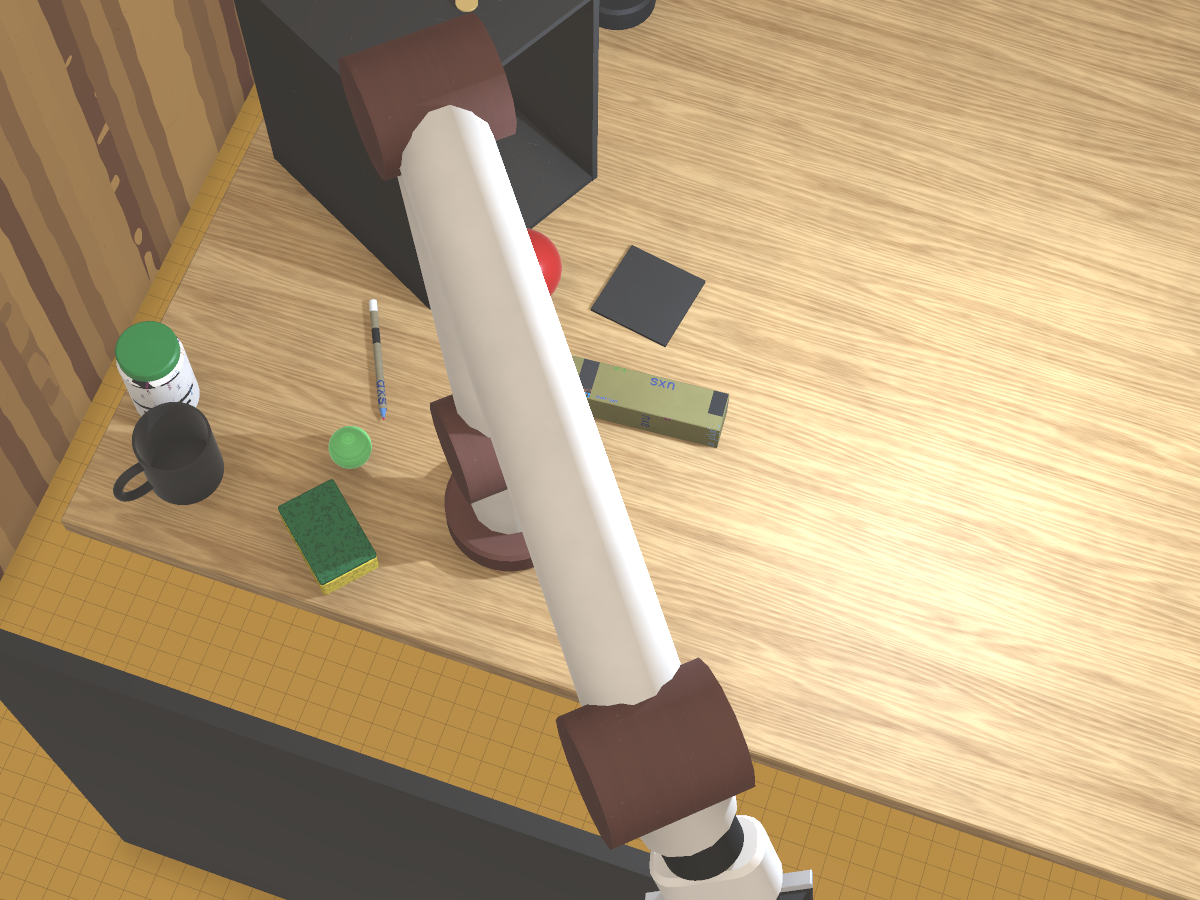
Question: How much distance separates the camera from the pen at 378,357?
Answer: 2.04 m.

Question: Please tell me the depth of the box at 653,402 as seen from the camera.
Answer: 1.98 m.

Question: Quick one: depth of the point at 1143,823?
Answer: 1.84 m.

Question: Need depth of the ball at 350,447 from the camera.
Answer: 1.96 m.

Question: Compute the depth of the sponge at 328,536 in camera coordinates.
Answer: 1.92 m.

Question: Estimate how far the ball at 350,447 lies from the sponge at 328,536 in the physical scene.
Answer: 0.09 m.

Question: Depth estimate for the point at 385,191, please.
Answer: 1.92 m.

